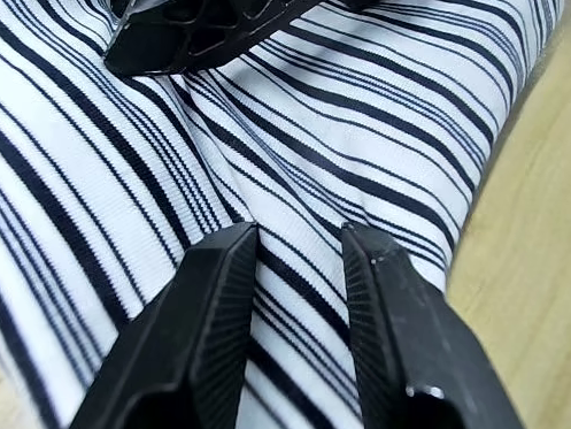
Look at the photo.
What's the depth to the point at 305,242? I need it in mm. 98 millimetres.
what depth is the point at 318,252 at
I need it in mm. 97 millimetres.
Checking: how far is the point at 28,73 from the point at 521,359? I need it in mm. 168 millimetres.
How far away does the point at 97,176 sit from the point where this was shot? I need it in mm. 98 millimetres.
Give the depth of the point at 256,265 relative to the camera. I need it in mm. 95 millimetres.
